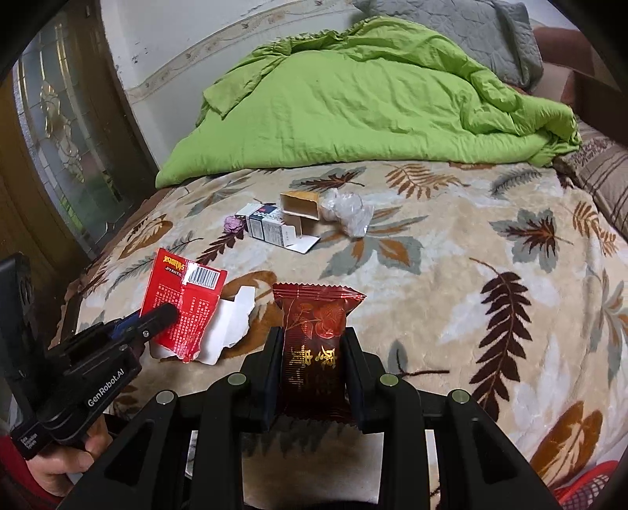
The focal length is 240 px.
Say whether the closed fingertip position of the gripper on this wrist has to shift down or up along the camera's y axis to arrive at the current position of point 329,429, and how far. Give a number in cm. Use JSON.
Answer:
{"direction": "down", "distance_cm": 7.7}

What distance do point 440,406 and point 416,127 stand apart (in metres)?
0.565

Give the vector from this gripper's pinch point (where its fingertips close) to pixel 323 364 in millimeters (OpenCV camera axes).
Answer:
(5, 2, -34)

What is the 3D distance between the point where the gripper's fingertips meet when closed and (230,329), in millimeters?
91

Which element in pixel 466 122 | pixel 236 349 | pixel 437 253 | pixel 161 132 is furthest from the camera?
pixel 161 132

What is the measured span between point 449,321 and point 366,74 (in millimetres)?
639

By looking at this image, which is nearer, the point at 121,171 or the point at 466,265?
the point at 466,265

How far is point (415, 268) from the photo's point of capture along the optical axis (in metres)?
0.235

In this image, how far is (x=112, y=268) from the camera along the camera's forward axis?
410 millimetres

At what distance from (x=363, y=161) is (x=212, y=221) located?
1.093 feet

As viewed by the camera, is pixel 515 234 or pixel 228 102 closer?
pixel 515 234

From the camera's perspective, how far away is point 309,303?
0.116 meters

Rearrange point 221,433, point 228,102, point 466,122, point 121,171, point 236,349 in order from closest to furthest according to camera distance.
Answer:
point 221,433 → point 236,349 → point 466,122 → point 228,102 → point 121,171

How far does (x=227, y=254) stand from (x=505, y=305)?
35.0cm

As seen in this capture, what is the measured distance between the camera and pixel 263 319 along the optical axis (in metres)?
0.233

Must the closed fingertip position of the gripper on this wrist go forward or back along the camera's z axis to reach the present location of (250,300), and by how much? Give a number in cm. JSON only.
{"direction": "forward", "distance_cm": 7.4}

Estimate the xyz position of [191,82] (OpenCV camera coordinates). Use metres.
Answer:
(-0.530, -0.843, 0.730)

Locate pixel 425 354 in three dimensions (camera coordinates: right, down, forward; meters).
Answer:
(0.091, 0.066, 0.165)

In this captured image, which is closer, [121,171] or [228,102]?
[228,102]

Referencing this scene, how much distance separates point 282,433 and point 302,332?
4.20 inches

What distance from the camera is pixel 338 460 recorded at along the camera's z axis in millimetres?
128

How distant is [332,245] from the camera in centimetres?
29.7

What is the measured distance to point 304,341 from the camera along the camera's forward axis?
102 mm

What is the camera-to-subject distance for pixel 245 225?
0.381m

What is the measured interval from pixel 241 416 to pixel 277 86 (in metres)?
0.710

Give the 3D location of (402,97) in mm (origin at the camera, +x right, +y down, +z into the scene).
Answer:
(230, -432, 454)

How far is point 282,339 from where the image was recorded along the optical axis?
0.107 metres
